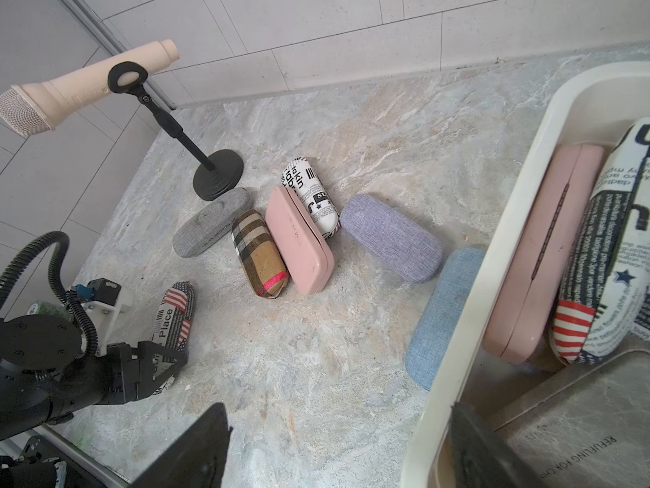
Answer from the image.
[INFO] depth reading for the newsprint case near (311, 197): 17.1 in
[INFO] Euclidean distance the grey fabric case near (211, 221) to the flag-and-newsprint case near (632, 236): 20.5 in
[INFO] relative depth the lavender case near (391, 236) wrt the flag-and-newsprint case near (632, 236): 8.3 in
[INFO] the pink case near (543, 262)/the light blue case near (441, 313) farther from lens: the light blue case
[INFO] closer one (the grey fabric case near (211, 221), the grey hard case near (615, 414)): the grey hard case
[INFO] the plaid case near (258, 253) distance from viewpoint: 16.7 in
[INFO] point (165, 196) rearward offset from point (442, 253): 12.5 in
[INFO] distance from camera to point (92, 460): 16.4 in
